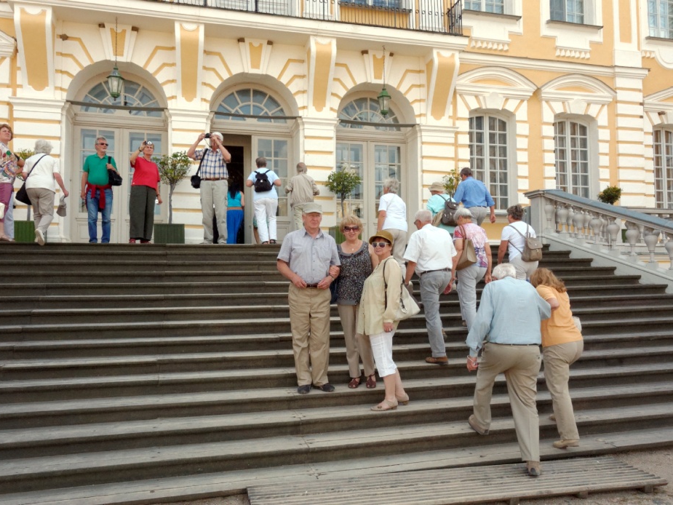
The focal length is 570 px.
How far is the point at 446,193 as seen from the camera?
1329 centimetres

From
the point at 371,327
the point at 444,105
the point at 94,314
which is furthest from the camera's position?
the point at 444,105

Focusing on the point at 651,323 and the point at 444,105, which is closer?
the point at 651,323

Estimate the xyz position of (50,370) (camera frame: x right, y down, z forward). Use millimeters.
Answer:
(-2914, 1198, 5828)

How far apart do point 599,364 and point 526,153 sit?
8.63 m

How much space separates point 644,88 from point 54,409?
53.2 ft

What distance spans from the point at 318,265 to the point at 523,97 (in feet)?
35.5

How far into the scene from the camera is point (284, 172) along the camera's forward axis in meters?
13.7

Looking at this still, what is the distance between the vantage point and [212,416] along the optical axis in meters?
5.50

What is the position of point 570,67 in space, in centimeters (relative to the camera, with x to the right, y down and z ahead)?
(612, -484, 1492)

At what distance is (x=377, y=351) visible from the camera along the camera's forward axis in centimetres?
563

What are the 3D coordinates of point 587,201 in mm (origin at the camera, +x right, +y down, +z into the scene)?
(4886, -998, 11119)

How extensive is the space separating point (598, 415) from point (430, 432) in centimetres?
196

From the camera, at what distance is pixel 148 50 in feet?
40.5

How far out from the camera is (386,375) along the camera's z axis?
5624mm

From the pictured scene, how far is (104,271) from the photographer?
8.07 metres

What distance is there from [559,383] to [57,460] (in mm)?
4416

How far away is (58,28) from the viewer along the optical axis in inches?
465

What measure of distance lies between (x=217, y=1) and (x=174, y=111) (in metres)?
2.80

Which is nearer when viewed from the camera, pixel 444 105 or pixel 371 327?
pixel 371 327

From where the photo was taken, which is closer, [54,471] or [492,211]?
[54,471]

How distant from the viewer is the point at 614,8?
1546 centimetres

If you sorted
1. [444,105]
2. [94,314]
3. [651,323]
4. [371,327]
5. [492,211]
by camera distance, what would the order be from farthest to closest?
[444,105] > [492,211] > [651,323] > [94,314] > [371,327]
